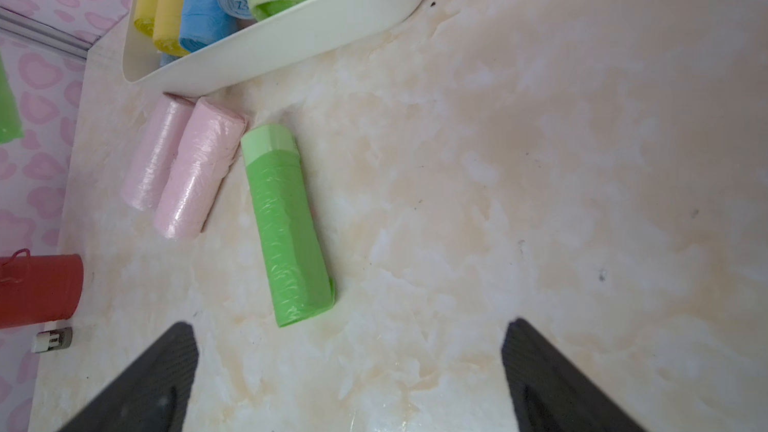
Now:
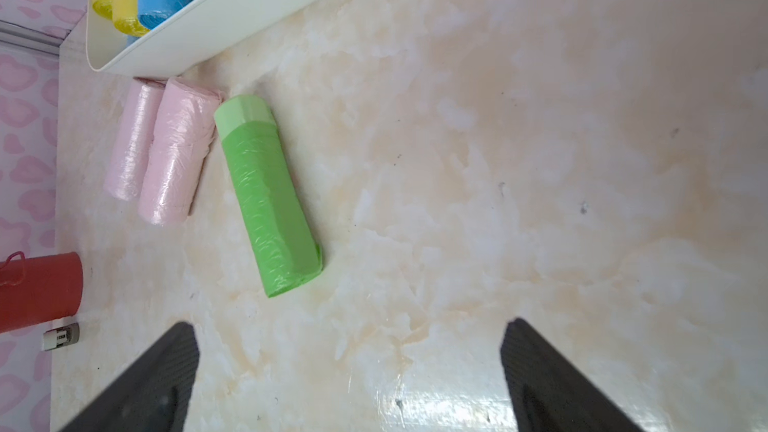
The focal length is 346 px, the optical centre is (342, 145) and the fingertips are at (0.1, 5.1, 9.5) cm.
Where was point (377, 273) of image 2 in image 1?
[389, 315]
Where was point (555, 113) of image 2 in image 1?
[577, 179]
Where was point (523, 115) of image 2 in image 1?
[546, 177]
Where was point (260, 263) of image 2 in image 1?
[273, 291]
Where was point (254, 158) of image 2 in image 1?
[277, 186]
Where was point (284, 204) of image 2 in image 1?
[302, 235]
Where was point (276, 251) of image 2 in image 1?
[292, 282]
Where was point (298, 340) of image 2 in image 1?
[301, 374]
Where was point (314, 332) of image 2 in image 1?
[320, 367]
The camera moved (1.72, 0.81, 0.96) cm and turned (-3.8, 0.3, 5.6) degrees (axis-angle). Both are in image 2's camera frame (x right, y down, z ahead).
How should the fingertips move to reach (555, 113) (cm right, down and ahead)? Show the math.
Same point in image 1: (577, 179)
Lens distortion: small
With the camera's turn undone = (577, 179) rotated by (3.8, -0.3, -5.6) degrees = (575, 133)
Parallax in x = 575 − 555 = 20 px
Pixels from centre = 575 − 342 = 233 px
Depth = (focal length × move right − pixels from centre × move ahead) / parallax = (346 × 1.72 − 233 × 0.96) / 20 = (595.12 − 223.68) / 20 = 371.44 / 20 = 18.6 cm
Right of the camera = (x − centre x) × depth / focal length = (555 − 342) × 18.6 / 346 = 11.5 cm
Down from the camera = (y − centre y) × depth / focal length = (113 − 145) × 18.6 / 346 = -1.7 cm
Offset = (right, down, depth) − fingertips = (11.5, -1.7, 18.6) − (0.1, 5.1, 9.5) = (11.4, -6.8, 9.1) cm
If I closed now, would that point be between the fingertips? no
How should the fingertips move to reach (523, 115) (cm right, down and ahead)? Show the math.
Same point in image 1: (546, 177)
Lens distortion: small
With the camera's turn undone = (546, 177) rotated by (3.8, -0.3, -5.6) degrees = (544, 134)
Parallax in x = 544 − 523 = 21 px
Pixels from centre = 544 − 342 = 202 px
Depth = (focal length × move right − pixels from centre × move ahead) / parallax = (346 × 1.72 − 202 × 0.96) / 21 = (595.12 − 193.92) / 21 = 401.2 / 21 = 19.1 cm
Right of the camera ≈ 10.0 cm
Down from the camera ≈ -1.5 cm
Offset = (right, down, depth) − fingertips = (10.0, -1.5, 19.1) − (0.1, 5.1, 9.5) = (9.9, -6.6, 9.6) cm
If I closed now, would that point be between the fingertips? no
